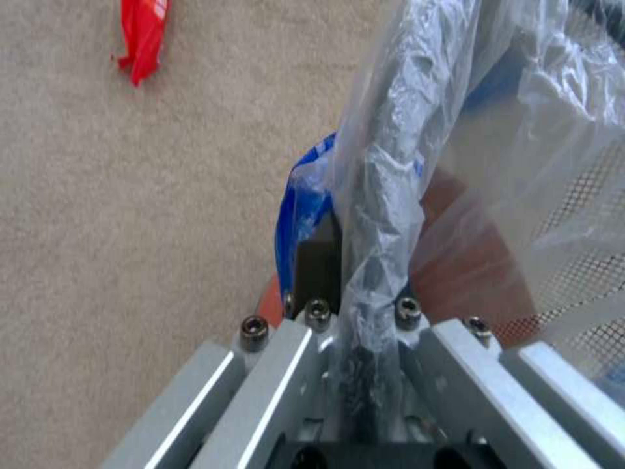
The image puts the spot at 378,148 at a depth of 9.7cm.
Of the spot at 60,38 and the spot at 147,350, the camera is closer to the spot at 147,350.
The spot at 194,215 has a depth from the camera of 35.6cm.
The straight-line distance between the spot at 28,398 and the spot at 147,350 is 9.4cm.
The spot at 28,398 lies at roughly 27.3cm from the camera.
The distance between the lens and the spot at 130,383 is 29.7cm.
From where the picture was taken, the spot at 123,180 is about 34.4cm away.
